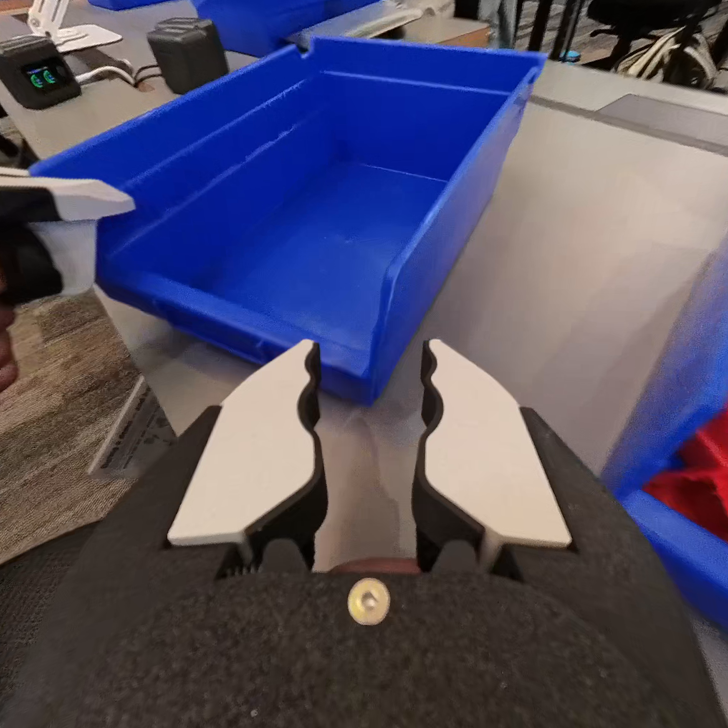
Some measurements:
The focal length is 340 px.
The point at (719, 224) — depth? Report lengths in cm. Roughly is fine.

28 cm, roughly.

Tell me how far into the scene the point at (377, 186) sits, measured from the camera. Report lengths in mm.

About 349 mm.

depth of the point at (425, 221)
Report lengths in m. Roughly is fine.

Its depth is about 0.14 m.

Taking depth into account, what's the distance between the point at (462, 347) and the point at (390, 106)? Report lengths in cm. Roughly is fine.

Roughly 26 cm.

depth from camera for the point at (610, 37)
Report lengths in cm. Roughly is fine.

It's about 289 cm away.

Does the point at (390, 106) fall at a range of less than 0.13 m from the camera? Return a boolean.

false

